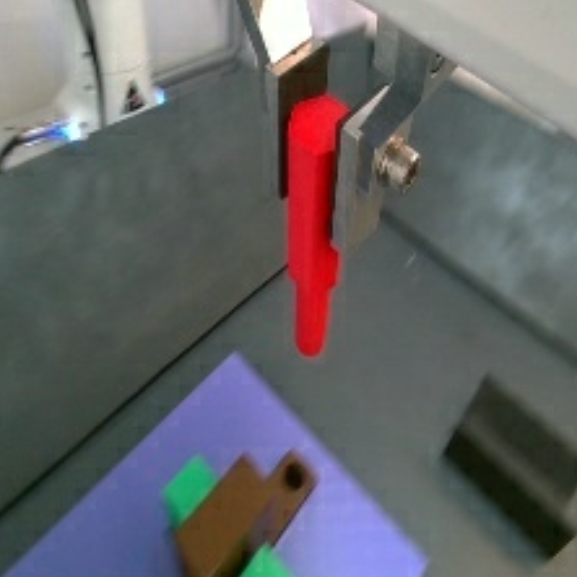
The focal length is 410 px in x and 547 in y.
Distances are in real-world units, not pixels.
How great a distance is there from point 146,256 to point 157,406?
126 mm

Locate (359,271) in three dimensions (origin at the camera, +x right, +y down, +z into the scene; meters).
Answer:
(0.105, -0.019, 0.597)

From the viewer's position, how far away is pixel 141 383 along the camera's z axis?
450 mm

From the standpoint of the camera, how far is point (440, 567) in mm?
379

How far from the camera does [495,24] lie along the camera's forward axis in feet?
0.200

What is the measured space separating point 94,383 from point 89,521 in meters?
0.125

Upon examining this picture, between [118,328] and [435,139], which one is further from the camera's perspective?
[435,139]

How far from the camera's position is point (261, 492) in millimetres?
265

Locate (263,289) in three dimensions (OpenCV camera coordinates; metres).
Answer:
(-0.033, 0.001, 0.559)

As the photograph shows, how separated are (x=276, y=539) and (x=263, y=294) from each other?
0.271m

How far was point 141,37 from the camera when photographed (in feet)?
1.768

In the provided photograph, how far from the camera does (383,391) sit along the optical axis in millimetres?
485

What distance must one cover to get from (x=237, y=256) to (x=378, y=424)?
0.234m

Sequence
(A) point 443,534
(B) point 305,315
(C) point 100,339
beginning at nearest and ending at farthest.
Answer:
1. (B) point 305,315
2. (A) point 443,534
3. (C) point 100,339

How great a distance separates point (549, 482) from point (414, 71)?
1.497 ft

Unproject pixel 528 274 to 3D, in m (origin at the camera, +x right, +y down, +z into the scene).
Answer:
(0.343, -0.015, 0.570)

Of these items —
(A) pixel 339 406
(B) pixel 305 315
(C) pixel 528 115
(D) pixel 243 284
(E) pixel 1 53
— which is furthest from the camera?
(E) pixel 1 53

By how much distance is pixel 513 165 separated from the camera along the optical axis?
1.939 feet

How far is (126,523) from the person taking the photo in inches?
12.76

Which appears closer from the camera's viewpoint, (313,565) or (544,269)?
(313,565)

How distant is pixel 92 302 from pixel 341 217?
36.9 cm

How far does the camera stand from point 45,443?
39.1 cm

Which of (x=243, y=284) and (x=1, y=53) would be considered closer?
(x=243, y=284)
